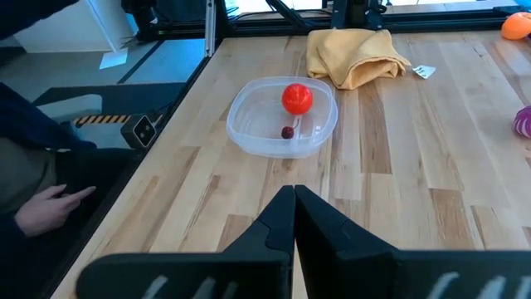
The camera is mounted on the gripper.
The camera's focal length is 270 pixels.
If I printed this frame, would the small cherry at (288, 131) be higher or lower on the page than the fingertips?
Higher.
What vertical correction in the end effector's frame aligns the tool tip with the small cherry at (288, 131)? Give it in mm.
Down 74 mm.
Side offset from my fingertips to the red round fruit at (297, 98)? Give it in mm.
Right 35 mm.
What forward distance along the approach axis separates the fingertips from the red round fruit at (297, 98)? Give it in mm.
365 mm.
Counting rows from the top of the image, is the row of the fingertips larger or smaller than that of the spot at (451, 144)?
Larger.
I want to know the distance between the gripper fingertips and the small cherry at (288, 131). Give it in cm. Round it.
35 cm.
